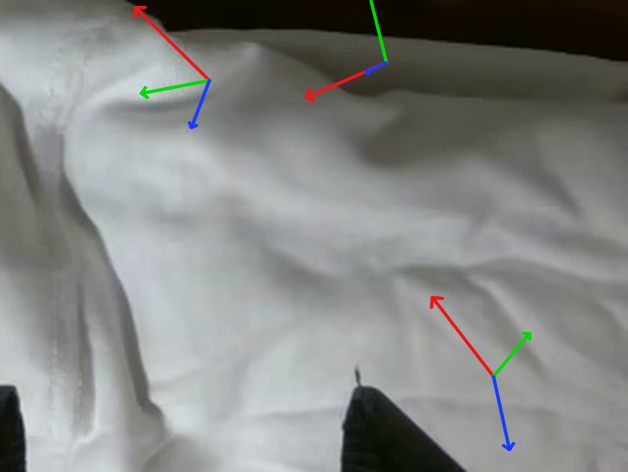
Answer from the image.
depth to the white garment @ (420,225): 16.7 centimetres
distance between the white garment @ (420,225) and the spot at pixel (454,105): 2.7 centimetres
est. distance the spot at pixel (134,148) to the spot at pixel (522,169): 8.2 centimetres
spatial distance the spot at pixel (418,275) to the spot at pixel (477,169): 2.8 centimetres
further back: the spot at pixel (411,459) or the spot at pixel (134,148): the spot at pixel (134,148)
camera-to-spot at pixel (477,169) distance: 16.2 centimetres
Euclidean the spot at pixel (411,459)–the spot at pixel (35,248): 10.8 centimetres
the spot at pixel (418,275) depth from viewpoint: 17.4 centimetres
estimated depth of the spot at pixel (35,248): 15.7 centimetres
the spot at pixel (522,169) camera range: 16.3 centimetres
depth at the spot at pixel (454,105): 16.4 centimetres
